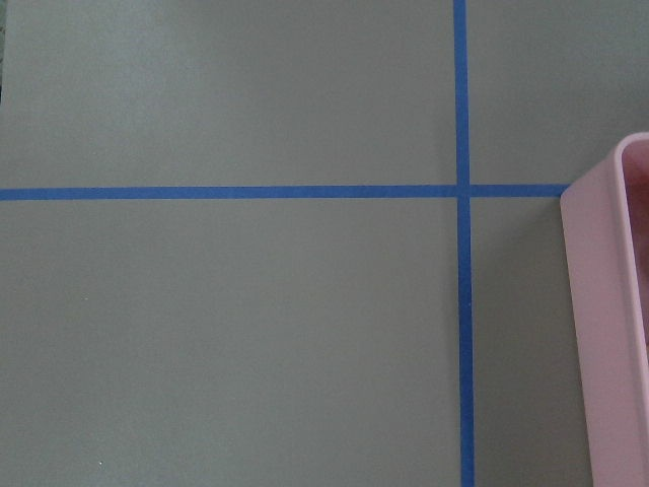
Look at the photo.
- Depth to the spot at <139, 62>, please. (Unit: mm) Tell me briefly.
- 406 mm.
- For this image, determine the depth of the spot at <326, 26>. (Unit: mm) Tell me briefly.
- Depth: 395 mm.
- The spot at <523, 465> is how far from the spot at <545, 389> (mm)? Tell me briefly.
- Close to 58 mm.
